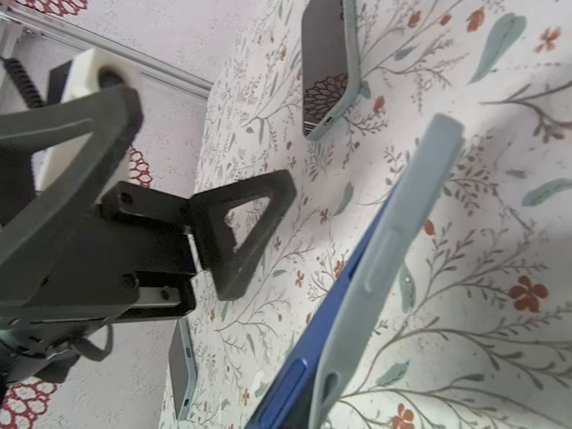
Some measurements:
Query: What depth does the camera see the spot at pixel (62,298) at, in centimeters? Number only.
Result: 16.1
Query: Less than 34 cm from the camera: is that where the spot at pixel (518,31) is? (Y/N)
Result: Y
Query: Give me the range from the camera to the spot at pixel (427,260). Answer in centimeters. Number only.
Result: 19.6
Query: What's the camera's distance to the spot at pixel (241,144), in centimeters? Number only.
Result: 55.1
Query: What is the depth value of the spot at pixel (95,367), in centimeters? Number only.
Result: 70.5
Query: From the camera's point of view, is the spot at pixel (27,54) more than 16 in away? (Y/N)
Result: Y
